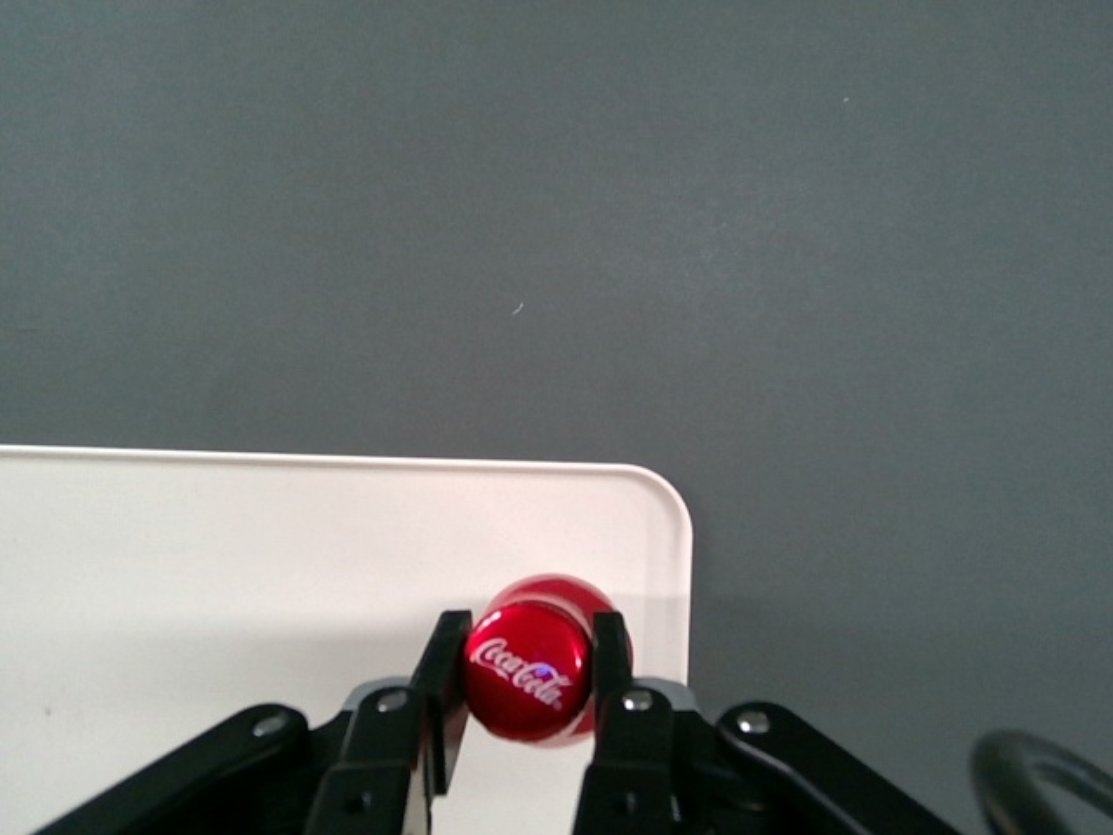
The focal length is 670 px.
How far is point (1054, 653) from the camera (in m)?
0.34
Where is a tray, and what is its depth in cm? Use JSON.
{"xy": [183, 590], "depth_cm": 32.0}
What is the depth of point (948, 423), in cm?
34.0
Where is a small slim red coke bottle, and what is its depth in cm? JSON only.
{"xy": [527, 651], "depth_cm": 13.5}
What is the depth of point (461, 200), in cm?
33.1
